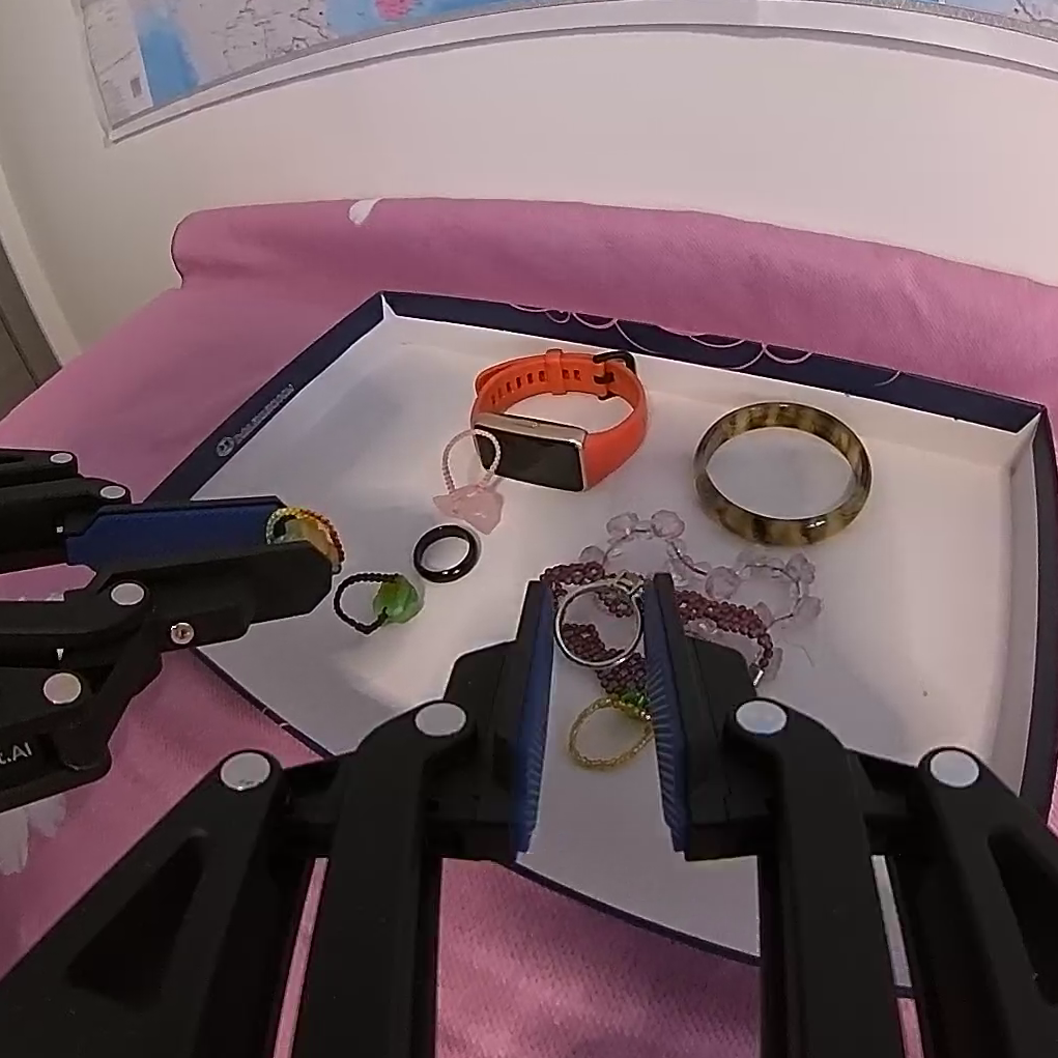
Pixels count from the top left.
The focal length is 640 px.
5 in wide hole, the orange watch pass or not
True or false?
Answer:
true
